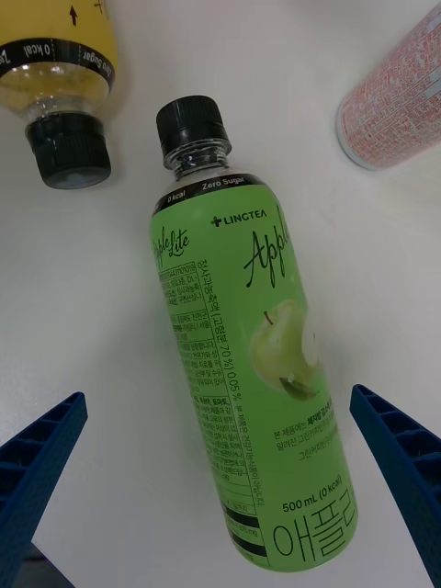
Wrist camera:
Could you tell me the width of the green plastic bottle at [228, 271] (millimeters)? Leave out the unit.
58
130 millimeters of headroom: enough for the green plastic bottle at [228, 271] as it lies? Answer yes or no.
Yes.
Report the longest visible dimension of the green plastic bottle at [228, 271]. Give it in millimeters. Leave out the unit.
203
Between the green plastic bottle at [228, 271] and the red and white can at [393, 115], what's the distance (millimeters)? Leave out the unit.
117
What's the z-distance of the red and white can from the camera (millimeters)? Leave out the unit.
173
